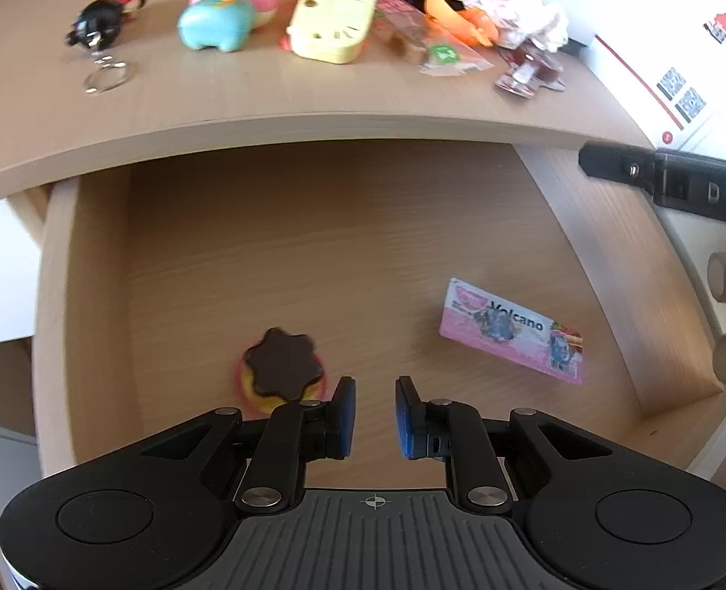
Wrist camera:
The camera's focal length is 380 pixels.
Query: Could you figure out which of the point at (583, 215) and the drawer at (322, 242) is farther away?
Result: the point at (583, 215)
Query: Could you figure out which of the point at (533, 247) and the point at (456, 485) is farther away?
Result: the point at (533, 247)
Query: Could you figure out which of the point at (426, 192) and the point at (544, 525) is farther away?
Result: the point at (426, 192)
Query: Could you figure out which of the point at (321, 151) and the point at (155, 255) is farther away?
Result: the point at (321, 151)
Query: How far off is the point at (426, 192) from the point at (583, 215)?
Result: 162 mm
